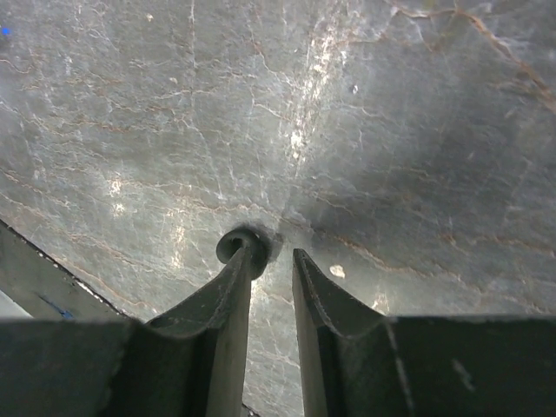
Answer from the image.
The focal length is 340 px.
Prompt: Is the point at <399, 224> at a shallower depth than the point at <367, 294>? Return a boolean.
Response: True

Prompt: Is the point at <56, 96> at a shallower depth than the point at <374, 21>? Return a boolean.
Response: False

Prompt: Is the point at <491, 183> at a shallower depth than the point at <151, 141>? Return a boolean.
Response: True

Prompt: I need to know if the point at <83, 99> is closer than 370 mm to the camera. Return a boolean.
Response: True

